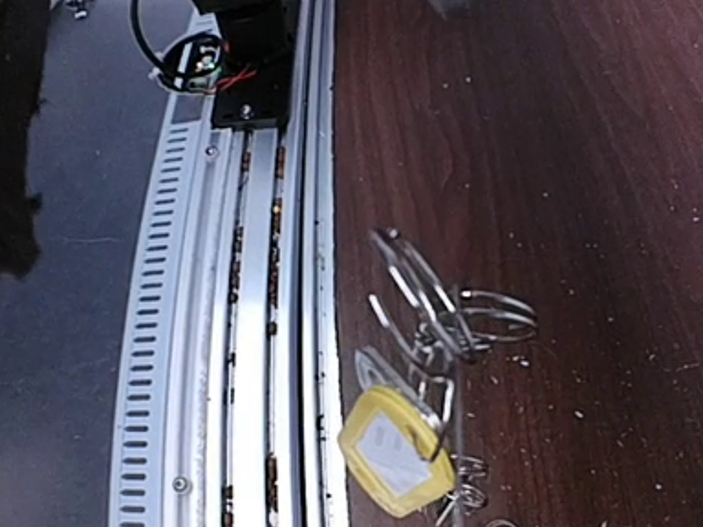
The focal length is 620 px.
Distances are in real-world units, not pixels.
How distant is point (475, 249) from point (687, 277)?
0.163 meters

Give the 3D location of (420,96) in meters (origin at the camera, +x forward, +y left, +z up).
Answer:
(0.532, -0.058, 0.147)

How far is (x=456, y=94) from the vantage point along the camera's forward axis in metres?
0.528

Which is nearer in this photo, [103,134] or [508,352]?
[508,352]

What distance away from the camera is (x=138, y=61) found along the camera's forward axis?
0.597 metres

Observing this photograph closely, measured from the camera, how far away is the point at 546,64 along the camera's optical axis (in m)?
0.540

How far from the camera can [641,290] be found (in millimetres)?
416

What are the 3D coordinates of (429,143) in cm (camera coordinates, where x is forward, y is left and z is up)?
(50.3, -6.3, 9.9)

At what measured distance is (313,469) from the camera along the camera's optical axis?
38.1 cm

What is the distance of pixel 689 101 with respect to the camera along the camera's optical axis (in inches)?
19.85

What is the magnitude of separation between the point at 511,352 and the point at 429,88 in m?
0.255

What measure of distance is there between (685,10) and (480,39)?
0.248 meters

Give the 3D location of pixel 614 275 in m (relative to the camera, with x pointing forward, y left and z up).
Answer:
(0.424, -0.190, -0.009)

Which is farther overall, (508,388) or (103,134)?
(103,134)

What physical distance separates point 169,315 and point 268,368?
0.087m

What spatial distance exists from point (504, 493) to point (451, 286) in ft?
0.490

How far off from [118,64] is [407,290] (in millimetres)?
396

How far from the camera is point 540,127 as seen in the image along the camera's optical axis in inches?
19.74

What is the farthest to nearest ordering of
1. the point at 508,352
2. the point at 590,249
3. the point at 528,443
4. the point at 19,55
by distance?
the point at 590,249 > the point at 508,352 > the point at 528,443 > the point at 19,55

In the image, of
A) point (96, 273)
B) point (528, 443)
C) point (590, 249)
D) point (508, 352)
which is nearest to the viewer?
point (528, 443)

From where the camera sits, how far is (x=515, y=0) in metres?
0.595

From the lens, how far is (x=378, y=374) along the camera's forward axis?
0.408 m

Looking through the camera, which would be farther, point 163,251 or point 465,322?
point 163,251
